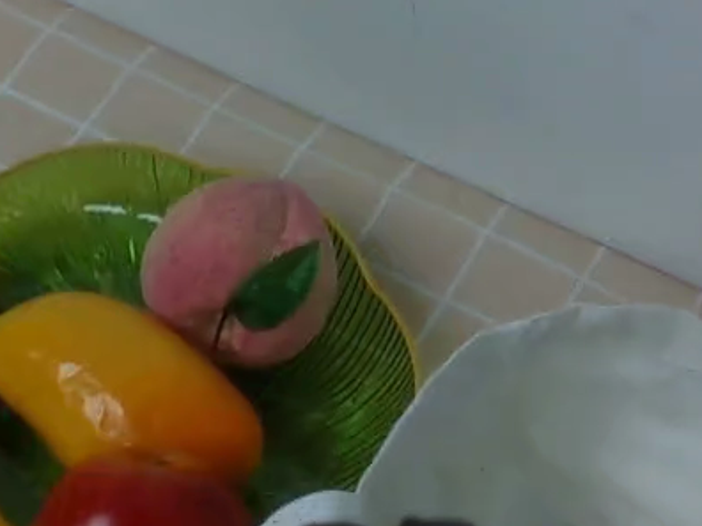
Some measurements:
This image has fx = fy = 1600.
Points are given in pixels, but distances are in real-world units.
The distance of the spot at pixel 647,473 from the spot at pixel 217,142 is about 24.6 centimetres.
Measured from the camera, the spot at pixel 31,401 is 56.7 centimetres away.
Measured in 3D, the distance from the spot at pixel 31,401 to the spot at pixel 124,473 is 6.0 centimetres.
Measured in 3D, the distance from the spot at pixel 538,464 to the spot at pixel 114,487 is 17.1 centimetres.
Out of the spot at pixel 77,124 and the spot at pixel 124,473, the one further from the camera is the spot at pixel 77,124.
